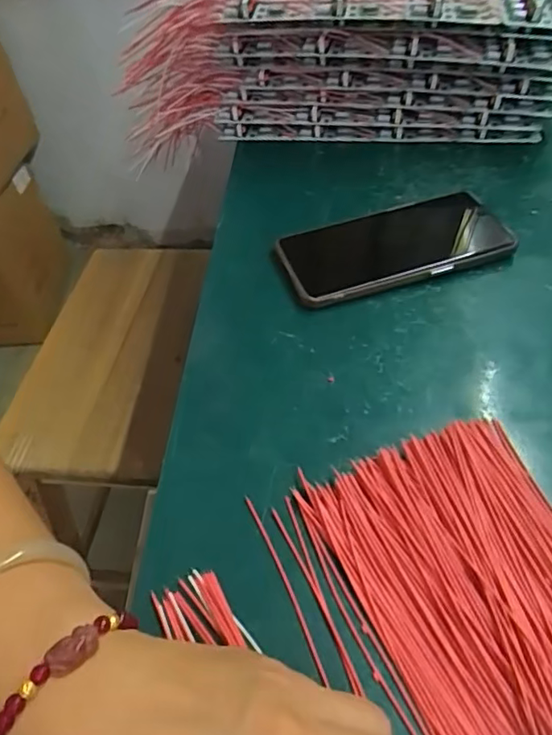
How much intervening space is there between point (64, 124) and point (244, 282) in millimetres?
1282

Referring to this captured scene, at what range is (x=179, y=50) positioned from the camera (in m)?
0.532

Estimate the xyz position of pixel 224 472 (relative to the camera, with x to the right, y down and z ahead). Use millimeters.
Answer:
(-28, 57, 298)

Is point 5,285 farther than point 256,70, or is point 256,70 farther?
point 5,285

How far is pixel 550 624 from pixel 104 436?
46.7cm

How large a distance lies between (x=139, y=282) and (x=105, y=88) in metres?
0.780

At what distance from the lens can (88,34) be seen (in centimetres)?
114.0

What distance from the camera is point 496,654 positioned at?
0.749ft

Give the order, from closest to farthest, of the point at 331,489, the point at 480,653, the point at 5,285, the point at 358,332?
1. the point at 480,653
2. the point at 331,489
3. the point at 358,332
4. the point at 5,285

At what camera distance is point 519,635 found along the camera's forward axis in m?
0.229

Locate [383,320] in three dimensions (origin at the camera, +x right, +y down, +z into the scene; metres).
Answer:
(0.072, -0.031, 0.370)

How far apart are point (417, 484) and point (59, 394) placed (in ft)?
1.562

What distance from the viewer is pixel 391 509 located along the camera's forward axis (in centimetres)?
27.3

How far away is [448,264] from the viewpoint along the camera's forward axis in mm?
390

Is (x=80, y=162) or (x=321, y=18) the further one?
(x=80, y=162)

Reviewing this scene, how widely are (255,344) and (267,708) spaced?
225mm

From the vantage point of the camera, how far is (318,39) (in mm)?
468

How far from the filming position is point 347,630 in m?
0.248

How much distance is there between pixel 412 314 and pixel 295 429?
12.1 centimetres

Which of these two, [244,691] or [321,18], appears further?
[321,18]

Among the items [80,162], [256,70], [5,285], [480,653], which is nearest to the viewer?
[480,653]

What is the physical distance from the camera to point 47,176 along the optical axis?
1.562 metres

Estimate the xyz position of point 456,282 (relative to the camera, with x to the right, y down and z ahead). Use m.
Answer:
(0.126, -0.059, 0.387)
